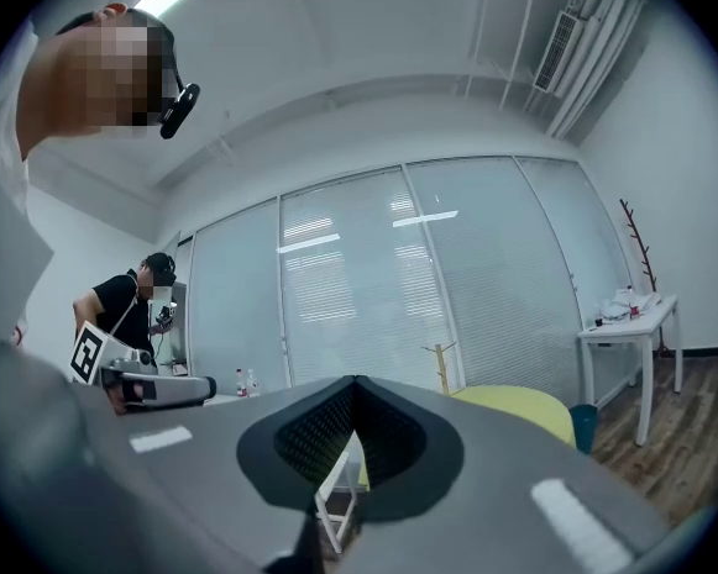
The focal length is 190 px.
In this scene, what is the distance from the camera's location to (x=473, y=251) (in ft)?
3.68

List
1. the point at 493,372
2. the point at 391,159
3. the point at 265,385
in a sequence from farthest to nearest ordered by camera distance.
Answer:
the point at 391,159 > the point at 265,385 > the point at 493,372

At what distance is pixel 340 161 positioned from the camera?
1.45 meters

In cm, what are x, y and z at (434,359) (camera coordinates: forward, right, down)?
(105.4, 46.1, 44.9)

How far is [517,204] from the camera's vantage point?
1.11 metres

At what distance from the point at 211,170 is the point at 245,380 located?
255.9cm

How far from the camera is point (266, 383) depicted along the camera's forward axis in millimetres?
1167

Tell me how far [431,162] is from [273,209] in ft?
4.58

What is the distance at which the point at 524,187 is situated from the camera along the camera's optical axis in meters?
1.12

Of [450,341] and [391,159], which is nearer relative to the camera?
[450,341]

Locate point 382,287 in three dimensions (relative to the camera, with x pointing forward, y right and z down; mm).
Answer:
(1190, 151, 0)

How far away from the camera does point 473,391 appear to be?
82.2 cm

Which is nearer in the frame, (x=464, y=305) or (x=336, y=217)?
(x=464, y=305)

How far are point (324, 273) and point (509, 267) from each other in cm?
127.7

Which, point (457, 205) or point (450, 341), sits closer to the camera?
point (450, 341)

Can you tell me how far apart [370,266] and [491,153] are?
149.9 cm

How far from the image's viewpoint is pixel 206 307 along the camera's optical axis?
139.1 cm

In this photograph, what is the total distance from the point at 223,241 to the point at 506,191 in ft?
8.17

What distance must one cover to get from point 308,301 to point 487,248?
4.204 ft

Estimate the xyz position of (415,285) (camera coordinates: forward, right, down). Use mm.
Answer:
(1159, 363, -8)

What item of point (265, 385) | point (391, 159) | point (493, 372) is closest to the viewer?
point (493, 372)

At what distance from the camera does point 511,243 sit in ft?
3.53

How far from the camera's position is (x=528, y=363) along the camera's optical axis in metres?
0.91
